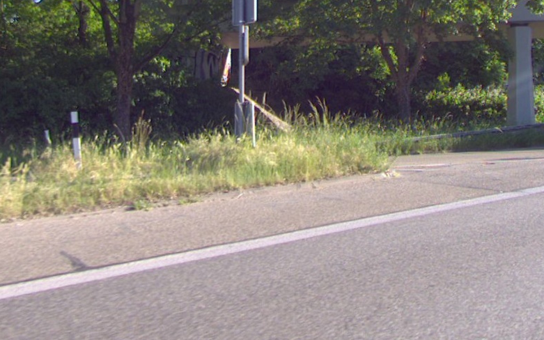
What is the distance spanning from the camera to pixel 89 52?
25.1m

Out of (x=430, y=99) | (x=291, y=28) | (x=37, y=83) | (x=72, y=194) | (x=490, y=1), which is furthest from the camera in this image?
(x=430, y=99)

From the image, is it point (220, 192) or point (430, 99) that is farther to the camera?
point (430, 99)

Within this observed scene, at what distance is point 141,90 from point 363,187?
15.7 metres

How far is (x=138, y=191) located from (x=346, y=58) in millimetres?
34143

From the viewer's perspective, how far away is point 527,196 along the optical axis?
10.1 metres

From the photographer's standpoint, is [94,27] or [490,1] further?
[94,27]

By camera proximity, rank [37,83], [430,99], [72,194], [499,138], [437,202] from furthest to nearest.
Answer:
[430,99] > [499,138] > [37,83] > [437,202] > [72,194]

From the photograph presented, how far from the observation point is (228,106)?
91.1ft

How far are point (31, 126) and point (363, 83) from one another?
932 inches

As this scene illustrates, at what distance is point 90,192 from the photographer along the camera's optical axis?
860 centimetres

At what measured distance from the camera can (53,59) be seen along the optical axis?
23.1 metres

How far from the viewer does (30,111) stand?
2297 centimetres

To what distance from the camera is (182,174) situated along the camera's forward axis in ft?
31.6

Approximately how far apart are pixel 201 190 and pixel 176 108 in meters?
16.8

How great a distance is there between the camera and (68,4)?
28.5 m

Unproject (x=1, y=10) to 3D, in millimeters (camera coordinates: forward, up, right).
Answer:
(24448, 5657, -10011)

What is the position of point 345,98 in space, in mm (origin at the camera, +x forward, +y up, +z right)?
(44420, 4385, 4658)

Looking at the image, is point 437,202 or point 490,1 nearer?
point 437,202

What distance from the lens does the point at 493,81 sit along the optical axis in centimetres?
4319

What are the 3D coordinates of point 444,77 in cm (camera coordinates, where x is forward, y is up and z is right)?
(4102, 522, 998)

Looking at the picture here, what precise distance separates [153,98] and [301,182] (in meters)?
14.8

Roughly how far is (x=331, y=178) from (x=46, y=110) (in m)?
13.6
